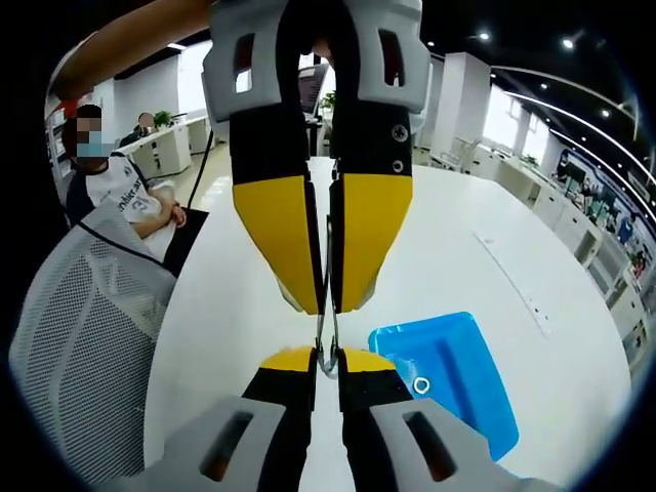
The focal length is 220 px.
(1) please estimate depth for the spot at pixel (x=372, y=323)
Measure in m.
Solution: 0.244 m from the camera.
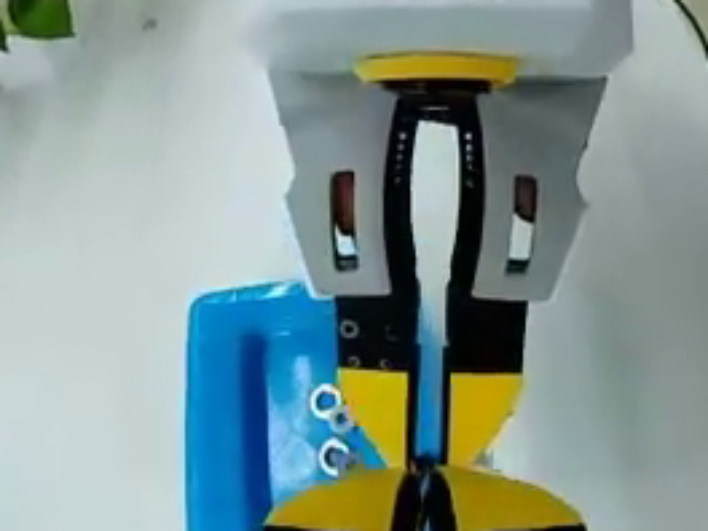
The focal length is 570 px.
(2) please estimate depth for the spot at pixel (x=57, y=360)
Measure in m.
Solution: 0.369 m from the camera.
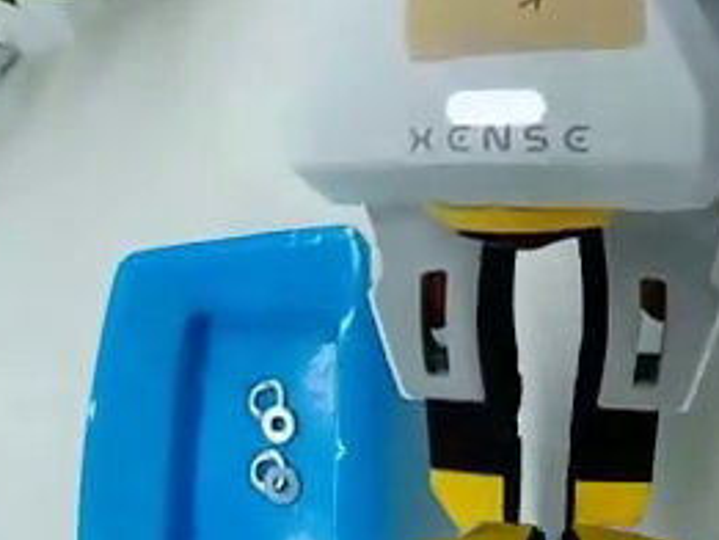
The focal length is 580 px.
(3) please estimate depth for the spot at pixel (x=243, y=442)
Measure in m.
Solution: 0.248 m from the camera.
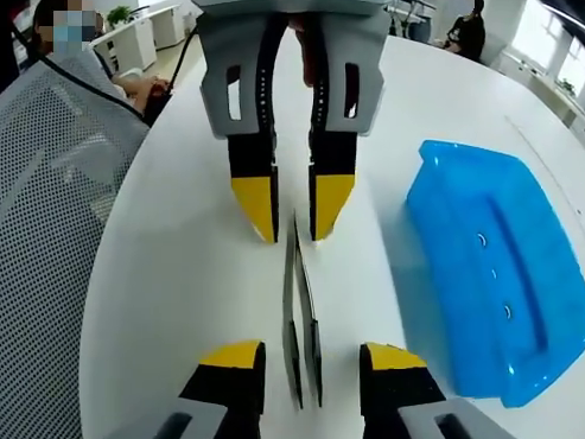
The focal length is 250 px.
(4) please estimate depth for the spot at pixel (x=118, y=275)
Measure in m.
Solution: 0.144 m from the camera.
